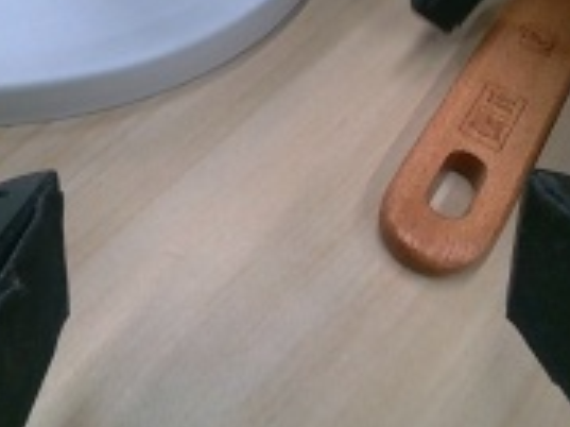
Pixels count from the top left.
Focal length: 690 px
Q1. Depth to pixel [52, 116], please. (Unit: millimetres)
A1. 155

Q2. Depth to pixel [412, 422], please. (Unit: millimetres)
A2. 136

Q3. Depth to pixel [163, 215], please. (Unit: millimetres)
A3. 149

